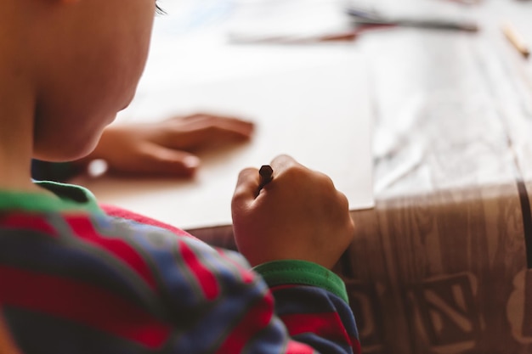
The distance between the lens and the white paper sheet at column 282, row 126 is 27.4 in.
